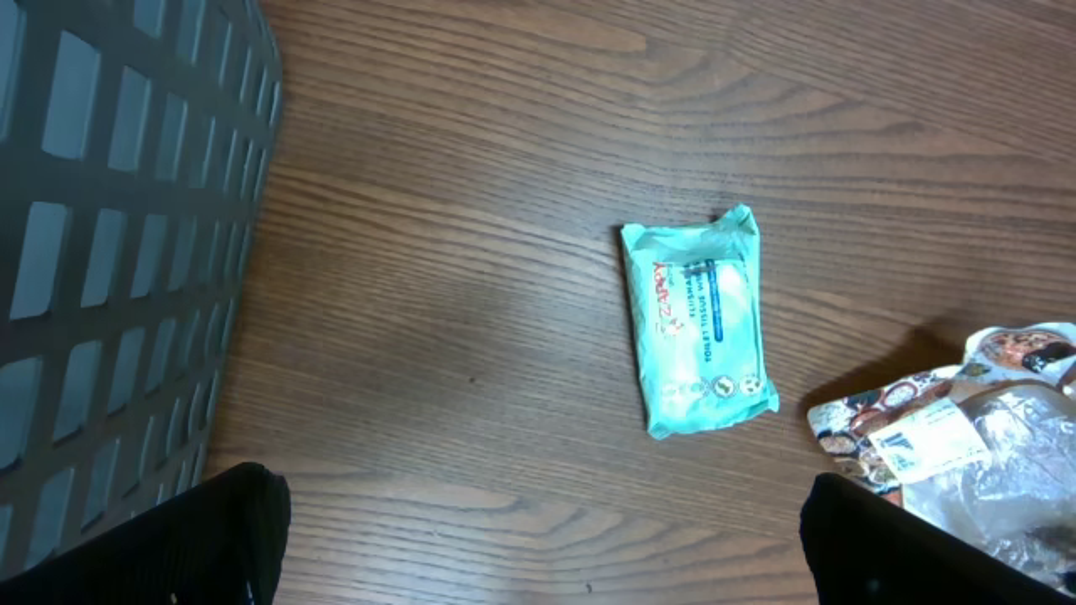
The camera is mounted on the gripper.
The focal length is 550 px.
In real life, the one that is shorter in length out of the white label and the teal packet is the white label.
In this picture, the teal packet is positioned, with respect to the white label, to the left.
The vertical direction in the picture that takes the white label to the teal packet is up.
